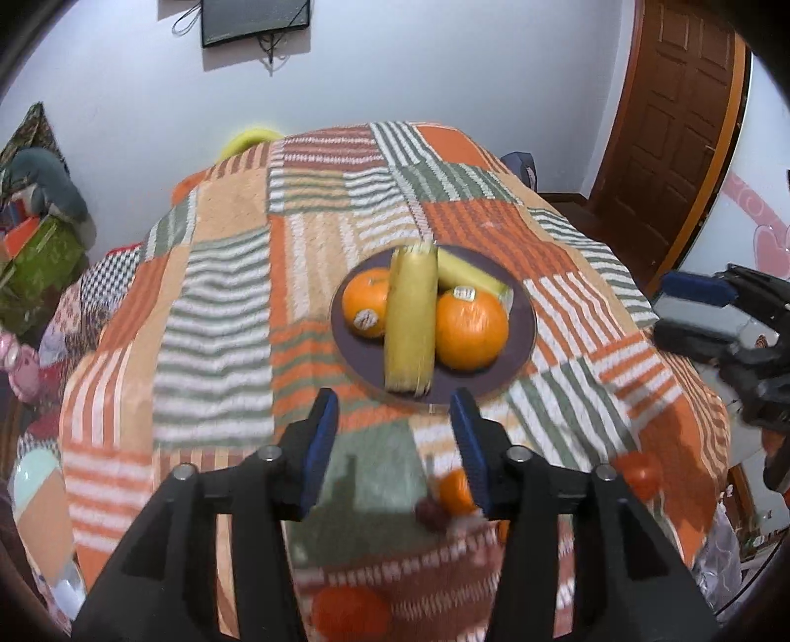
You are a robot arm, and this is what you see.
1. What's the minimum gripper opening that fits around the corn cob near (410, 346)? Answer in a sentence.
Width-wise, the corn cob near (410, 346) comes in at 35 millimetres.
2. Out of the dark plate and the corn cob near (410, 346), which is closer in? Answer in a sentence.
Looking at the dark plate and the corn cob near (410, 346), the camera sits closer to the corn cob.
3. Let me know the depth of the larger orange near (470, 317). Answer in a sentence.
Seen from the camera, the larger orange near (470, 317) lies at a depth of 227 millimetres.
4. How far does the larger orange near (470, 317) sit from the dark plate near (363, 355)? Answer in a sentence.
The estimated distance from the larger orange near (470, 317) to the dark plate near (363, 355) is 94 millimetres.
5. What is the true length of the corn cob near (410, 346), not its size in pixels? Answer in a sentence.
The longest visible dimension of the corn cob near (410, 346) is 108 millimetres.
